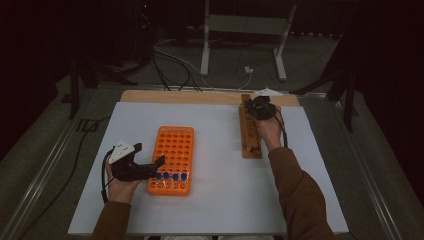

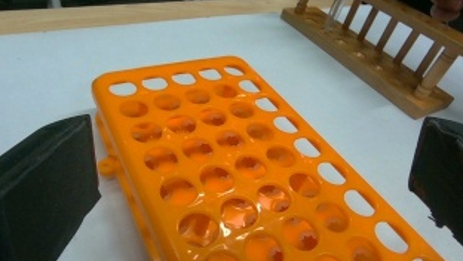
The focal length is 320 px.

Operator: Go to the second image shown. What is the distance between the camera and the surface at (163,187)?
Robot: Around 0.165 meters
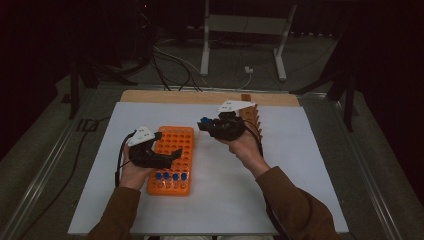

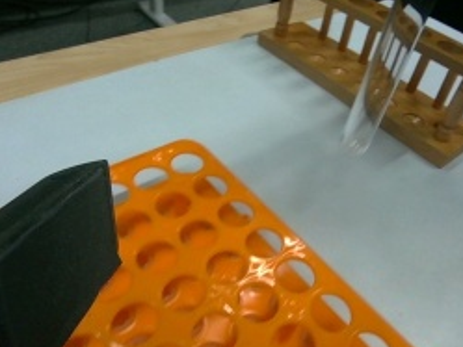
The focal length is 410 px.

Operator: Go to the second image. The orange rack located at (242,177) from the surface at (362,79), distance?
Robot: Around 0.268 meters
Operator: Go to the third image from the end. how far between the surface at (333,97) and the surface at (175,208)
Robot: Around 0.245 meters
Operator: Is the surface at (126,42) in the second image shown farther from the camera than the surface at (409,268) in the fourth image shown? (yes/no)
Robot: Yes
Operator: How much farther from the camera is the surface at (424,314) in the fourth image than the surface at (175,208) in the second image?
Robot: 0.070 meters
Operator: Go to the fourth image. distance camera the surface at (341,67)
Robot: Around 0.395 meters
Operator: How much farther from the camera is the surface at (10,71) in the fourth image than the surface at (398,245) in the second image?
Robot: 0.200 meters
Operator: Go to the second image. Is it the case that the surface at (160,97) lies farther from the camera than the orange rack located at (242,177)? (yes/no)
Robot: Yes
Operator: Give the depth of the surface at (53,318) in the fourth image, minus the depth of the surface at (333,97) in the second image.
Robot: -0.275 meters
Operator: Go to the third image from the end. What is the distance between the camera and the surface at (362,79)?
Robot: Around 0.384 meters
